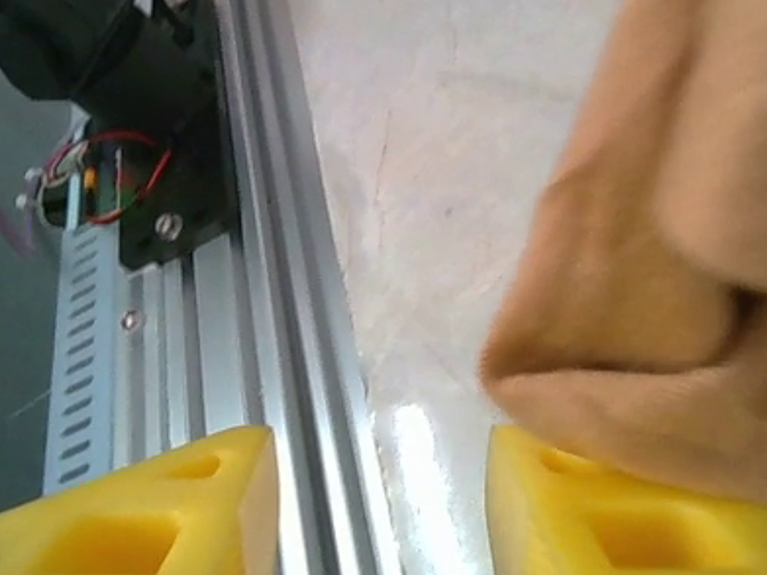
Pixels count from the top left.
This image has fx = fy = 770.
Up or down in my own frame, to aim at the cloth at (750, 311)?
Up.
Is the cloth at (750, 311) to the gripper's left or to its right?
Going by the photo, right.
